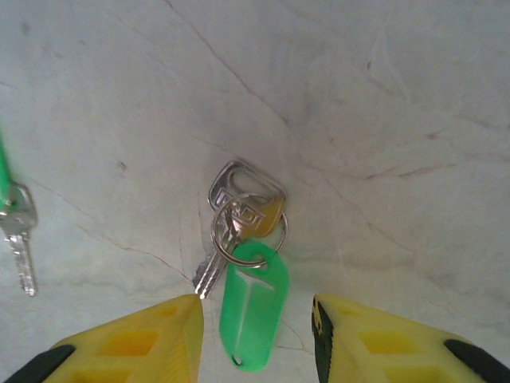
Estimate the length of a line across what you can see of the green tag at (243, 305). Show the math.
True span ~ 2.0 cm
Opposite edges: (223, 301), (281, 313)
Apparent span = sqrt((281 - 223)**2 + (313 - 301)**2) = 59 px
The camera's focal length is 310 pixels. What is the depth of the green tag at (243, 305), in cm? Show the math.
Distance from the camera = focal length * true span / apparent span = 310 * 2.0 / 59 = 10.5 cm
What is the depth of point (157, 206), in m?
0.113
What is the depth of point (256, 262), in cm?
9.8
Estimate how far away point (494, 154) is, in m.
0.079
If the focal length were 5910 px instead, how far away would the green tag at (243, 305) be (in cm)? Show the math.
Distance from the camera = focal length * true span / apparent span = 5910 * 2.0 / 59 = 200.3 cm
